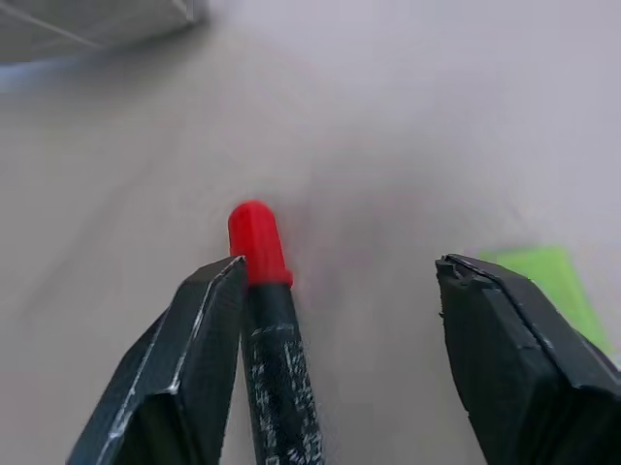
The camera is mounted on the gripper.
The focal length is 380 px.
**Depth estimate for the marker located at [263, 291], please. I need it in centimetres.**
I'd estimate 11.2 centimetres.

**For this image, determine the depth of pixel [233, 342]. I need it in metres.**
0.085 metres from the camera.

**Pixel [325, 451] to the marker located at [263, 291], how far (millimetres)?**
That's roughly 47 millimetres.

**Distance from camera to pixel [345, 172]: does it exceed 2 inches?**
Yes

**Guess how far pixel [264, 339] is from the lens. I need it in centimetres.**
The depth is 10.5 centimetres.

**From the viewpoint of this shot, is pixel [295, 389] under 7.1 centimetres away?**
No

